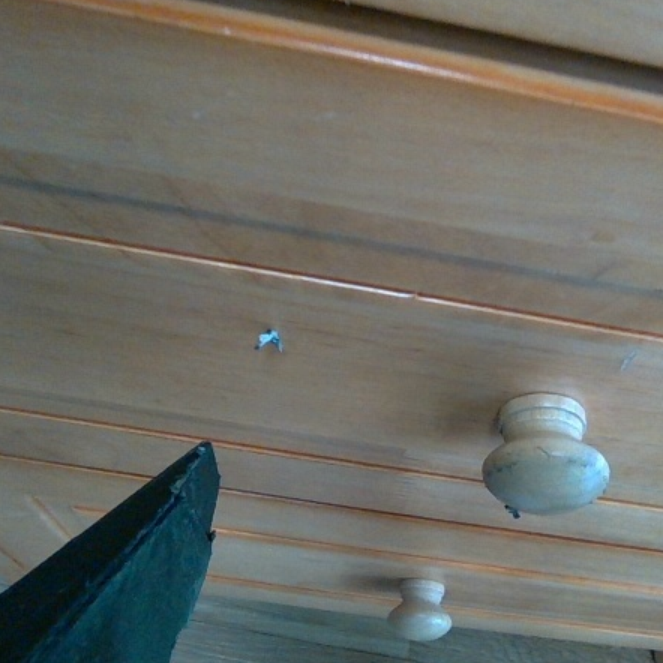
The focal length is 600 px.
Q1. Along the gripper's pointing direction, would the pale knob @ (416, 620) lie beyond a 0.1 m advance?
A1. No

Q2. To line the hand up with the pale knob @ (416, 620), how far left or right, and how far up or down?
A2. 0.004 m left and 0.145 m down

